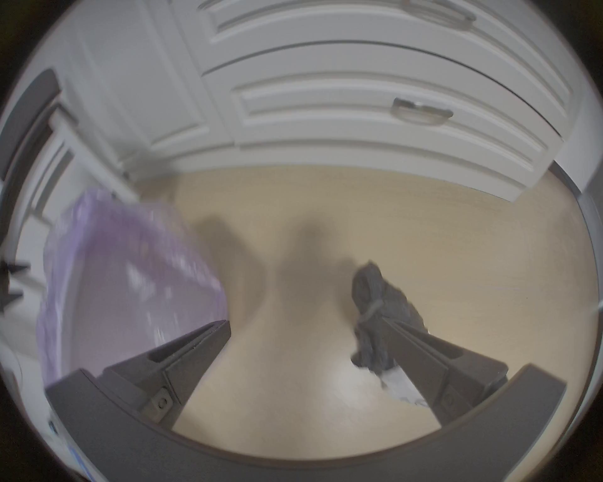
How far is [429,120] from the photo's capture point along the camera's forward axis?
0.659 ft

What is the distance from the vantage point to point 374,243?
0.273 meters

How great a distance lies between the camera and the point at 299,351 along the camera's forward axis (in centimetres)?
21.4

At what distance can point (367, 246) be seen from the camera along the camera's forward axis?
272mm

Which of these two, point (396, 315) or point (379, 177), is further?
point (379, 177)

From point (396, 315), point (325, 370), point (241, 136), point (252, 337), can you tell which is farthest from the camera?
point (241, 136)

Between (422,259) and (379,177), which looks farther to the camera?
(379,177)

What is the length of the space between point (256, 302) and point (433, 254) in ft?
1.056

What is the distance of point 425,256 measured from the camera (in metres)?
0.244

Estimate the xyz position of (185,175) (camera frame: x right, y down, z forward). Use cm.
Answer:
(-41.4, -23.6, 48.4)

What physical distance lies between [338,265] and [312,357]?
0.149m

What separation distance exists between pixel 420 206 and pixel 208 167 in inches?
23.69

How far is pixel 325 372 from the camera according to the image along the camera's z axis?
0.638ft

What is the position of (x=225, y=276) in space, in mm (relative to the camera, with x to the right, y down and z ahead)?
(-143, 66, 289)

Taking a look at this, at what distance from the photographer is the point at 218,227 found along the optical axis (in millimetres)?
346

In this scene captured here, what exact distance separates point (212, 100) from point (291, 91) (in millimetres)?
176

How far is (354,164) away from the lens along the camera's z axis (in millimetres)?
354

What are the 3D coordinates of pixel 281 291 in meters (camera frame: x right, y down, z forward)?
(-0.033, 0.082, 0.262)

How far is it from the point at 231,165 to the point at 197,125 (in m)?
0.153

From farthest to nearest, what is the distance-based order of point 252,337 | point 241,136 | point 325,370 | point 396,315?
point 241,136 → point 252,337 → point 325,370 → point 396,315

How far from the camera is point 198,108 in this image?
264mm

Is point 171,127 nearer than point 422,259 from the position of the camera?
No

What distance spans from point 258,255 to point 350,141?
29.7 centimetres
